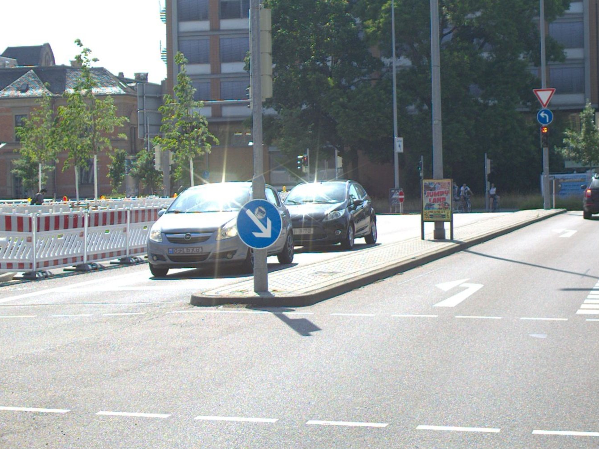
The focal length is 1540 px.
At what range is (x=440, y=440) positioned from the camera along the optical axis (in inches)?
356

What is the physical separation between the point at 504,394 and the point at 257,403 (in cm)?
181

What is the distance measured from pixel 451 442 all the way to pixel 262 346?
5.29m

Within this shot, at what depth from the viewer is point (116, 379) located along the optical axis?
11.7m

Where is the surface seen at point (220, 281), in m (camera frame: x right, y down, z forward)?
(-1.15, 0.83, 22.35)

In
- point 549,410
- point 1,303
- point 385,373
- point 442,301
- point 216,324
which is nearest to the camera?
point 549,410

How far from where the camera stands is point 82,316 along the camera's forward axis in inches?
687

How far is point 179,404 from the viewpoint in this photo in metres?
10.3

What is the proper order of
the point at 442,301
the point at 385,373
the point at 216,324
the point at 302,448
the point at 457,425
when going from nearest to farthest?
the point at 302,448
the point at 457,425
the point at 385,373
the point at 216,324
the point at 442,301

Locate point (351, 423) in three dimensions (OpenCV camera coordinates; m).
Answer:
(0.32, 1.23, 9.62)

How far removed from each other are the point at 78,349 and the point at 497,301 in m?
6.60

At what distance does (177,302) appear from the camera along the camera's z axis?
19115 mm

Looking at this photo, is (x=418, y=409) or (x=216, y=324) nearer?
(x=418, y=409)

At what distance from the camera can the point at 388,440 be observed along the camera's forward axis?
9003mm

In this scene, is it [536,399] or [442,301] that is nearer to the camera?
[536,399]

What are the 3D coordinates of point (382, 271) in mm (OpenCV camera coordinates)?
(1206, 671, 22219)

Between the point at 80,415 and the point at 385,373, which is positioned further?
the point at 385,373

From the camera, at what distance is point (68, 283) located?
23578 mm

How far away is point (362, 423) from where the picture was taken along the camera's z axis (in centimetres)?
970

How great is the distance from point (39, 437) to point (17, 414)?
83 centimetres

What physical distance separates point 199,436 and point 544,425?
2.15m

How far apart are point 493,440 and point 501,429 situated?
20.5 inches

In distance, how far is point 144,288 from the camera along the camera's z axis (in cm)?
2177
